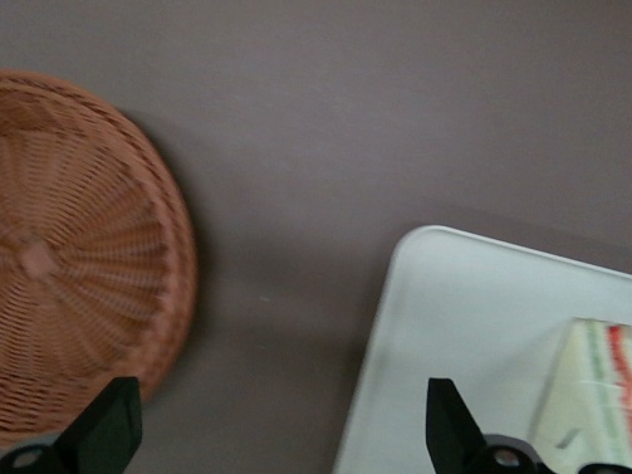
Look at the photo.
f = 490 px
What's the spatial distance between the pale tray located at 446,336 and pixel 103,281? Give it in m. 0.29 m.
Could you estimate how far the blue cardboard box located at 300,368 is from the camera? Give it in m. I can't find the blue cardboard box in this picture.
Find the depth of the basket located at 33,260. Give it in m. 0.41 m.
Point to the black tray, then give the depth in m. I can't spot any black tray.
